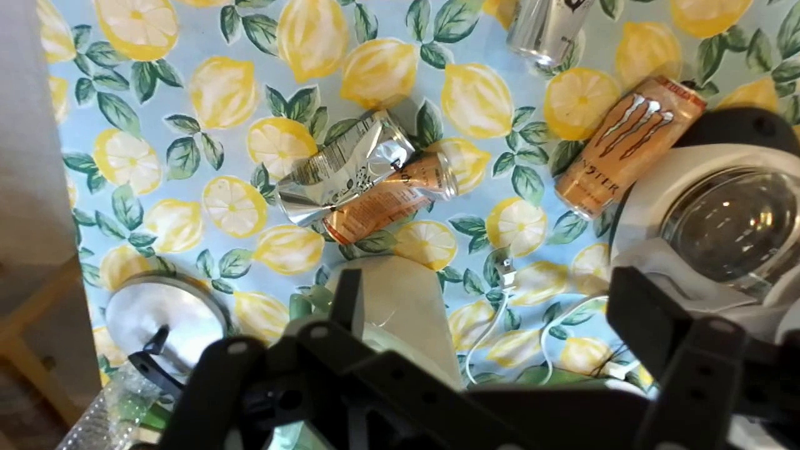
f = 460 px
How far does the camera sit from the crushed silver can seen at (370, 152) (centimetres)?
approx. 44.7 centimetres
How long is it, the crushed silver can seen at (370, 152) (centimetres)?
approx. 14.6 centimetres
